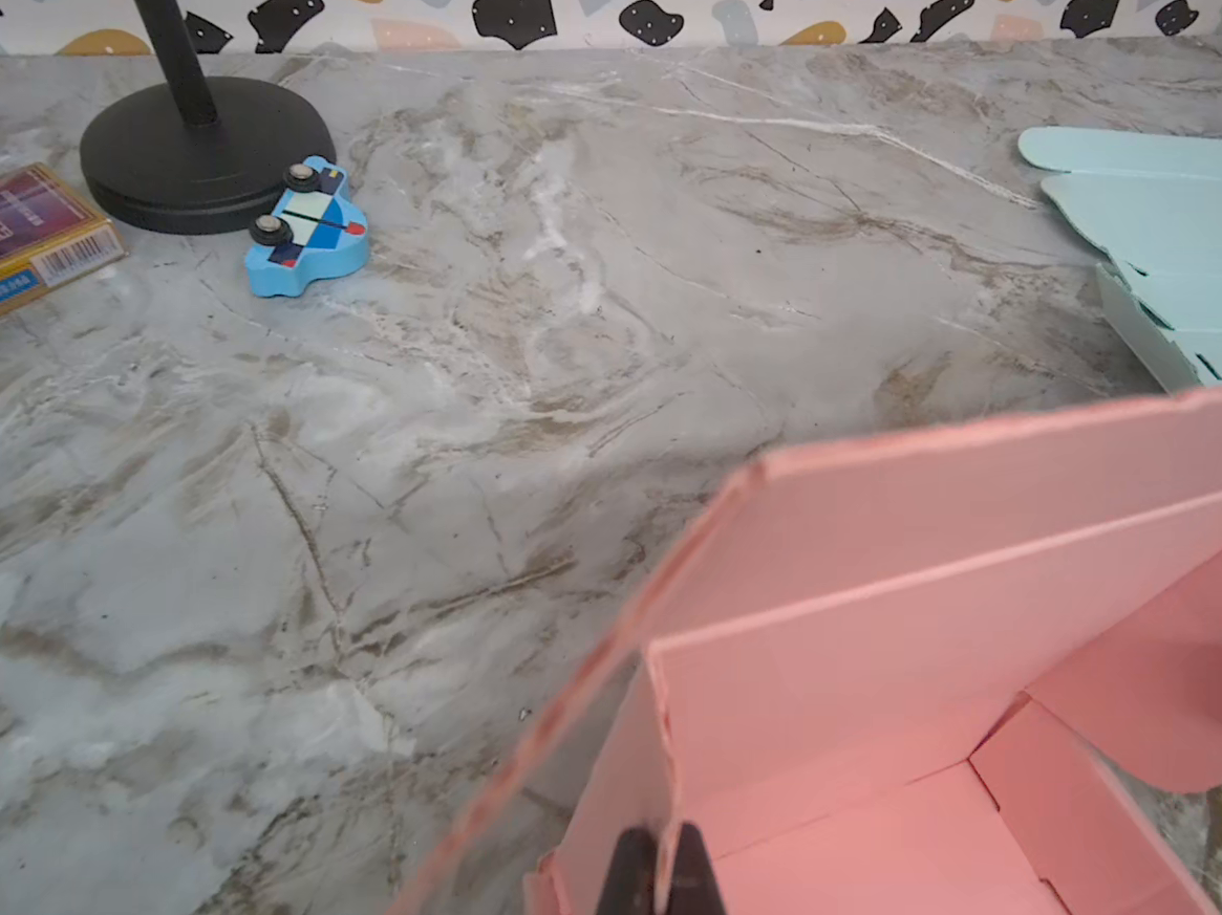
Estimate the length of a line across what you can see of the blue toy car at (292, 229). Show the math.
True span ≈ 5.0 cm
Edge pixels: (249, 248), (354, 204)
Span in pixels = √((354 - 249)² + (248 - 204)²) = 114 px
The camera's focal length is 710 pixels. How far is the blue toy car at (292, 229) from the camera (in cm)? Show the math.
Depth = focal length · true span / span in pixels = 710 · 5.0 / 114 = 31.1 cm
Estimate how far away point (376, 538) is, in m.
0.26
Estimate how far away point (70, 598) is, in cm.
23.2
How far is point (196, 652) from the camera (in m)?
0.23
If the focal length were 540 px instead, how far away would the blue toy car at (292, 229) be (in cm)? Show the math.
Depth = focal length · true span / span in pixels = 540 · 5.0 / 114 = 23.7 cm
